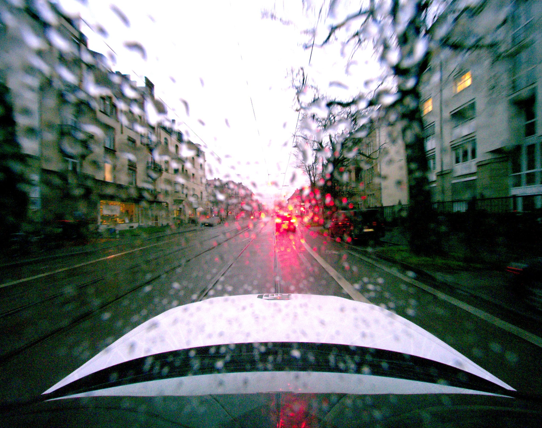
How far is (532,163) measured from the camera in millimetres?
12656

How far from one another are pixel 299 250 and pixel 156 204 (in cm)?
2821

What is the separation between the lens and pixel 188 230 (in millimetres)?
25147

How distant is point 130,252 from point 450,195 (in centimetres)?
2330

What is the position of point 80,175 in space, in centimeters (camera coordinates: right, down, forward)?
(-1694, -340, 1876)

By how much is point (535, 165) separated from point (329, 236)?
1276 centimetres

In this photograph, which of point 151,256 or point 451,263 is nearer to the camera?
point 451,263

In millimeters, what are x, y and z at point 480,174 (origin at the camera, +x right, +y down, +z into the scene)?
(15057, -2785, 15058)

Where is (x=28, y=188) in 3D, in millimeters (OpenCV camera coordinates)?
(-11393, -1199, 9929)

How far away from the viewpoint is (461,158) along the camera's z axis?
54.7 ft

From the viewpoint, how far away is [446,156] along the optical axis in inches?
705

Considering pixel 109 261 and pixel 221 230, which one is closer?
pixel 109 261

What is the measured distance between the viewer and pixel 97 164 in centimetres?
2049

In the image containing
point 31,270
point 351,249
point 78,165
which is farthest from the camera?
point 78,165

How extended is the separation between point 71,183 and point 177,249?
13.9 m

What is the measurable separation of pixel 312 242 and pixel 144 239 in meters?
12.4

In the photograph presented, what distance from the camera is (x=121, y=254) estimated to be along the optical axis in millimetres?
9180

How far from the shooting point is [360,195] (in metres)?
34.3

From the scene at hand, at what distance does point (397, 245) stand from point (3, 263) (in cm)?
1532

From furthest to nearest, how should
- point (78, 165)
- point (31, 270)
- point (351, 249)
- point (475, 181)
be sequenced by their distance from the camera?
point (78, 165)
point (475, 181)
point (351, 249)
point (31, 270)

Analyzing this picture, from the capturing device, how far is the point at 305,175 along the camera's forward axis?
95.1 feet

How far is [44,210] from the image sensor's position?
15624 millimetres

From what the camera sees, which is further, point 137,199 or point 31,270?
point 137,199
